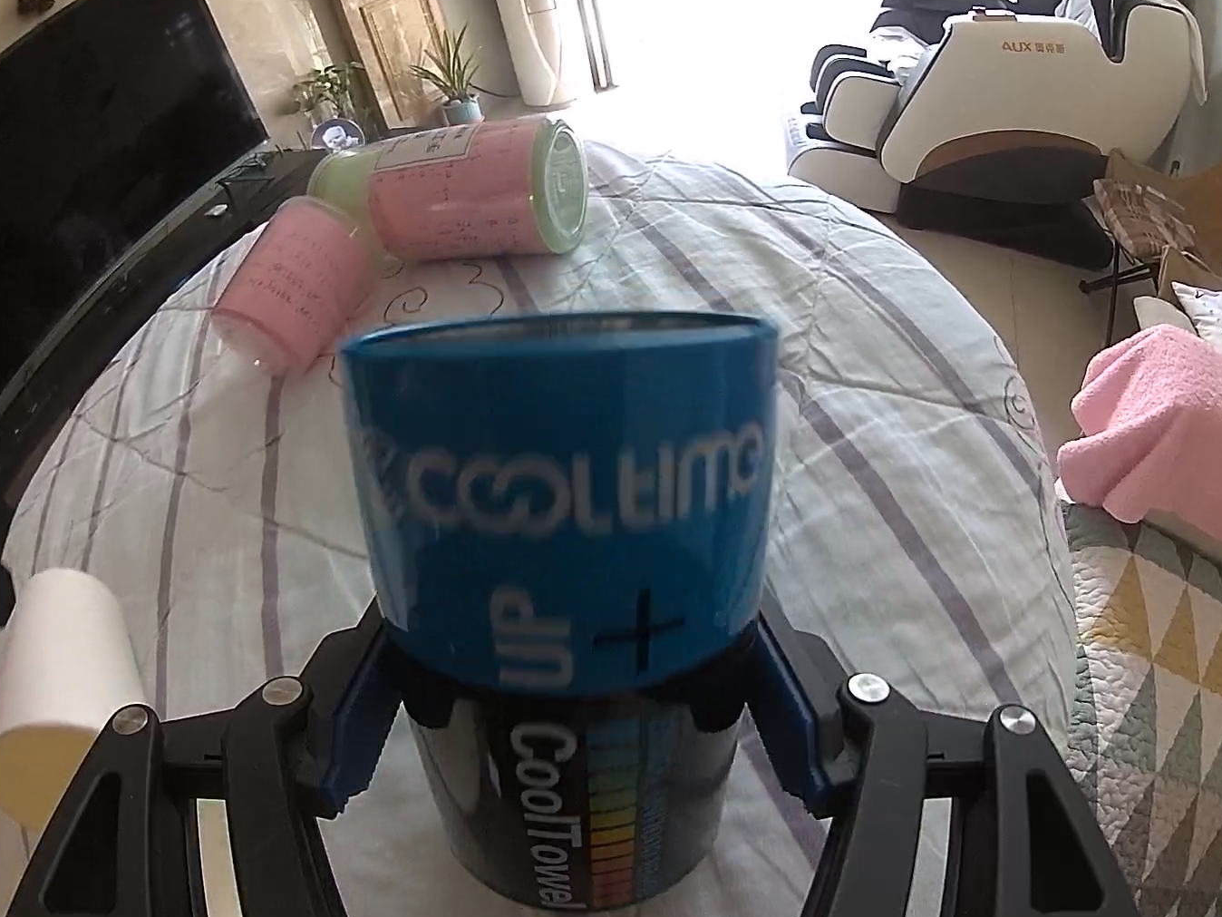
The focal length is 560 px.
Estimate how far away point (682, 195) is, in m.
0.267
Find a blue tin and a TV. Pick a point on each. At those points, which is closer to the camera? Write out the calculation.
Blue tin: pixel (563, 480), depth ≈ 6.3 cm
TV: pixel (150, 132), depth ≈ 109.1 cm
Compare the depths: 6.3 < 109.1
Closer: blue tin
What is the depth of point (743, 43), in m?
2.318
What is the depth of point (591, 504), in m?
0.064
